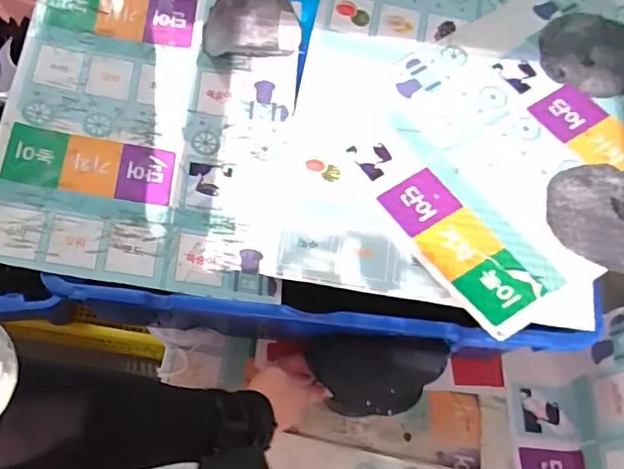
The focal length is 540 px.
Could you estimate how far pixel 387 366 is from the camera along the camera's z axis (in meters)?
0.657

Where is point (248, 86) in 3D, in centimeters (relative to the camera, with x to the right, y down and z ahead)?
(-9.8, -21.3, 78.8)

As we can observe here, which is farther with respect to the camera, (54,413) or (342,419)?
(342,419)

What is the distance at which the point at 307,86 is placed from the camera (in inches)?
31.76

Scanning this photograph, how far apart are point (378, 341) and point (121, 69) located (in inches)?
20.36

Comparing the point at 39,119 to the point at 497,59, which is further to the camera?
the point at 497,59

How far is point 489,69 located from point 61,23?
0.626 m

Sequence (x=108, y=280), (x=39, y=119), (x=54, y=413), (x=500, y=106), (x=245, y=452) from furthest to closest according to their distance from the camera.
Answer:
(x=500, y=106) → (x=39, y=119) → (x=108, y=280) → (x=245, y=452) → (x=54, y=413)

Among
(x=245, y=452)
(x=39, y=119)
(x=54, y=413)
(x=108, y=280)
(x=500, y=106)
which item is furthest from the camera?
(x=500, y=106)

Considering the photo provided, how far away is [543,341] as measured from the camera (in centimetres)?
65.4

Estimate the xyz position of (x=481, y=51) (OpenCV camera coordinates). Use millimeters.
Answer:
(239, -263, 854)

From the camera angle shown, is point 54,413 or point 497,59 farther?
point 497,59

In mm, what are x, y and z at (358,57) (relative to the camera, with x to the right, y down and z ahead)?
(60, -255, 822)

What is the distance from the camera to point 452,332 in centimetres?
63.7

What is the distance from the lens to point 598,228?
0.732 m

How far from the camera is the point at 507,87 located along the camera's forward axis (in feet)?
2.733

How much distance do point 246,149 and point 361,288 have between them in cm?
25.6

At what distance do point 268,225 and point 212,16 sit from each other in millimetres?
335

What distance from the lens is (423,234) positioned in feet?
2.329

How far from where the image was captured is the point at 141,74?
76.0cm

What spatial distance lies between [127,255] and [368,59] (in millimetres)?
450

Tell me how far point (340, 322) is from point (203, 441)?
0.211m

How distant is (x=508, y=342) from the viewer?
658mm
